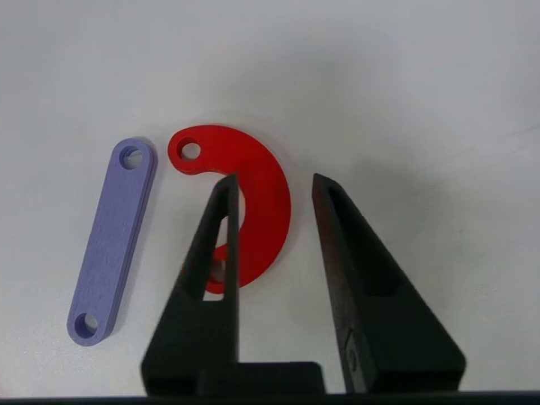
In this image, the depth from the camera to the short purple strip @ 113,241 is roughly 146 millimeters.
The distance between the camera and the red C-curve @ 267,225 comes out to 139 millimeters.
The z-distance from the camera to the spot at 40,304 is 157 millimeters.
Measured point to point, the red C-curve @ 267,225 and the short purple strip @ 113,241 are 65 millimeters apart.
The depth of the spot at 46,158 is 165 millimeters.
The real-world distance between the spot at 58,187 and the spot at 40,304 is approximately 53 millimeters.
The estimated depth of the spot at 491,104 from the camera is 150 millimeters.
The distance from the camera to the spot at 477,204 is 146 millimeters.
